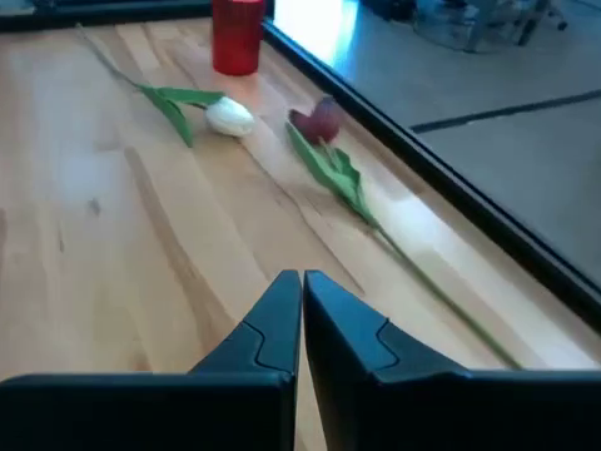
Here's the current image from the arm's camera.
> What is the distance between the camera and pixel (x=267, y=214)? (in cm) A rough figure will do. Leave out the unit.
32
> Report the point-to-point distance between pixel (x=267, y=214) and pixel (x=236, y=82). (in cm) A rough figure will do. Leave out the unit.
22
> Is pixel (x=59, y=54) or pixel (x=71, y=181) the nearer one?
pixel (x=71, y=181)
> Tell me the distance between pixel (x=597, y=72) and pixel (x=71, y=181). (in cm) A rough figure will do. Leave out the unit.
364
